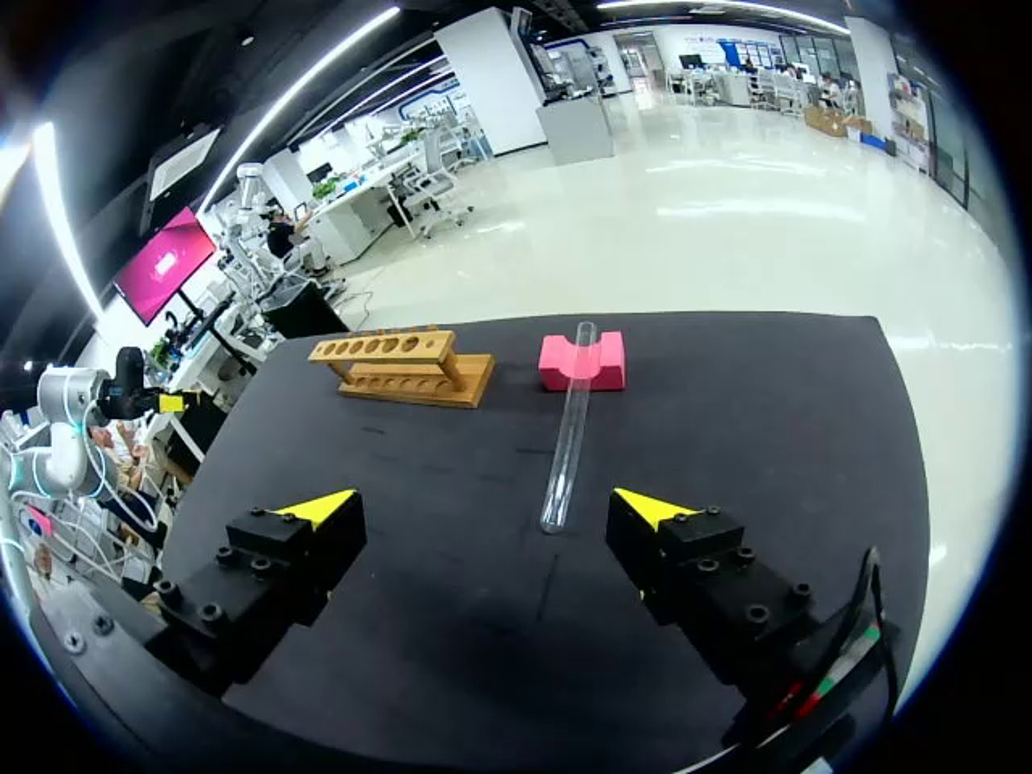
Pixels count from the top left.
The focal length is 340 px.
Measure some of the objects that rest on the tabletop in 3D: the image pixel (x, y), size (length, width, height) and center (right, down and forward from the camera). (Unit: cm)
pink block: [557, 360]; [7.9, 4.1, 3.7]; [6.8, -2.3, 33.1] cm

